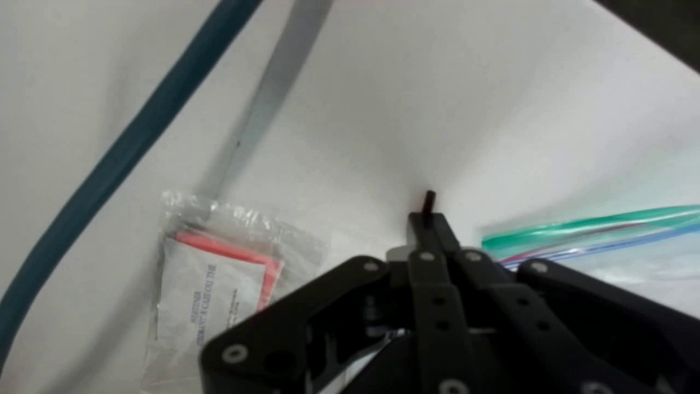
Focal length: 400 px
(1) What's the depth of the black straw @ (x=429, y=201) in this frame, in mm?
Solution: About 166 millimetres.
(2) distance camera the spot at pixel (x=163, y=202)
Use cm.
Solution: About 16.2 centimetres.
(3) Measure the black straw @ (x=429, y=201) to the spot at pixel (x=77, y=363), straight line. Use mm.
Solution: About 193 millimetres.
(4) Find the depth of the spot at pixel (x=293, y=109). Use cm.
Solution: About 14.7 centimetres.
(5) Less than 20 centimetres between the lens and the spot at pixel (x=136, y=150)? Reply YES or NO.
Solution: YES.
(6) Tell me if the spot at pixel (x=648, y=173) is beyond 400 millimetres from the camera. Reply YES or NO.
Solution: NO.
